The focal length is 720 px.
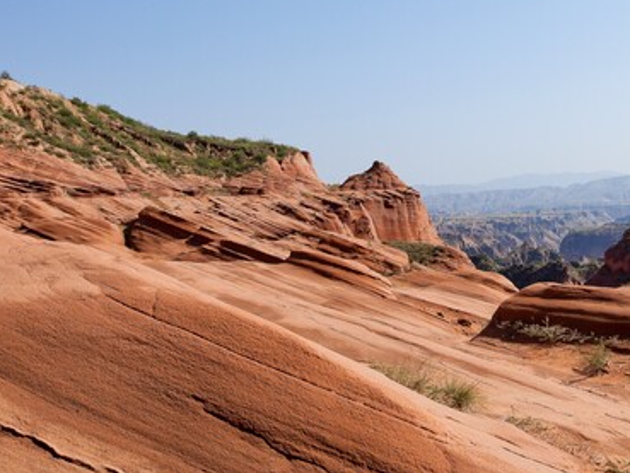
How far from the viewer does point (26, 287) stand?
21.1 feet

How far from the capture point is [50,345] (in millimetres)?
5564

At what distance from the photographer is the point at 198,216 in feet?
90.8

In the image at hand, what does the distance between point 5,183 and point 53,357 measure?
25.2 m

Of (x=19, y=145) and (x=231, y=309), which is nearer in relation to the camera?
(x=231, y=309)

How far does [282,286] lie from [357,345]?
6.57 meters

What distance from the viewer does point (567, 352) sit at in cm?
1166

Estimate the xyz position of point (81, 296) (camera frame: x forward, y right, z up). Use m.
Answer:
(6.23, -1.73, -0.49)

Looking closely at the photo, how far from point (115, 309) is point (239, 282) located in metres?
10.4

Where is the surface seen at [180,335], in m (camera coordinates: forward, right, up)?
(5.62, -0.91, -0.74)

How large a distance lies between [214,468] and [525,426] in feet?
11.0

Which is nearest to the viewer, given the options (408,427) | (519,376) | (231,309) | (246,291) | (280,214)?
(408,427)

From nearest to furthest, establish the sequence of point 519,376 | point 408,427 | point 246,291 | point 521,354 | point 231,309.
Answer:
point 408,427 → point 231,309 → point 519,376 → point 521,354 → point 246,291

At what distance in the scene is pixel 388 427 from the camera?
4.76 metres

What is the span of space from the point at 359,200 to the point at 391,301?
21.4m

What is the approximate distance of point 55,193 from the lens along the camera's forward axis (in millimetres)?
26886

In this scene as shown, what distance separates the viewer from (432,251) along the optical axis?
1311 inches

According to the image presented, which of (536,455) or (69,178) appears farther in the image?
(69,178)

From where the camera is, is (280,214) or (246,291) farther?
(280,214)

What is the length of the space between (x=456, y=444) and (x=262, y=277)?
13352 millimetres

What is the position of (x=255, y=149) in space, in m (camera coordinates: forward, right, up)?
(48.53, -3.24, 5.43)

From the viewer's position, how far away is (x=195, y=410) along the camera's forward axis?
16.1 feet

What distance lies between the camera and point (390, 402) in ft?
16.6
